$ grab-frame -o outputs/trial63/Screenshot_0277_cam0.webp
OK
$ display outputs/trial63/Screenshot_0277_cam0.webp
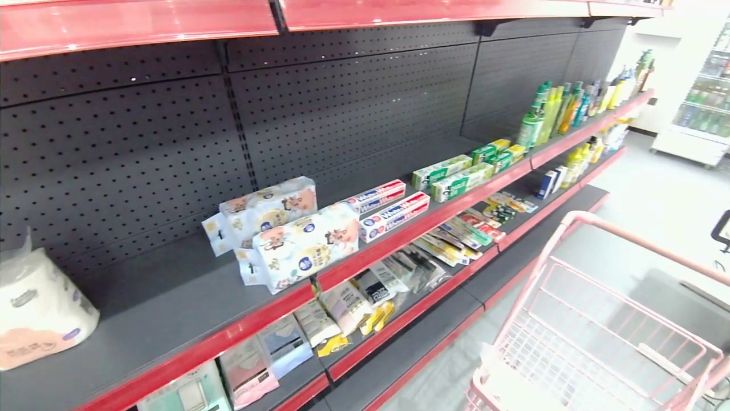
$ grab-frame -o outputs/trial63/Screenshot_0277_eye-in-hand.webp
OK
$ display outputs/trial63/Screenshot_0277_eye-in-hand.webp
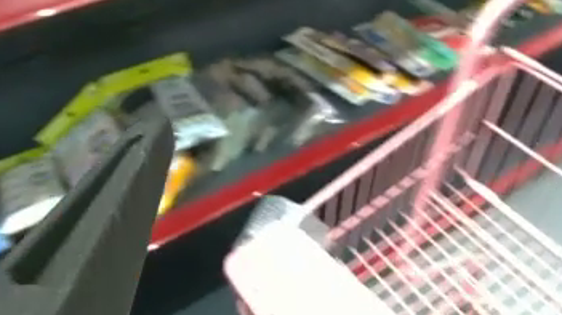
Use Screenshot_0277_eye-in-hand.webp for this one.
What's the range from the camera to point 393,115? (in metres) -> Approximately 0.980 m.
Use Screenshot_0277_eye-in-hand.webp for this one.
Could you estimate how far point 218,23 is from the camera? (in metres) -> Approximately 1.006 m.
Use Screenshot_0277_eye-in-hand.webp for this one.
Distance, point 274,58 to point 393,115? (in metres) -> Approximately 0.271 m.
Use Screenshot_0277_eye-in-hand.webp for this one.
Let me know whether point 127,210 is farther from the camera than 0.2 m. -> No.
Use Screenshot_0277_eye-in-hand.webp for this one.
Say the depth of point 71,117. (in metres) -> Approximately 0.936 m.
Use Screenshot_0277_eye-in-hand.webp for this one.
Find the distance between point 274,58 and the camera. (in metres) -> Approximately 1.067 m.
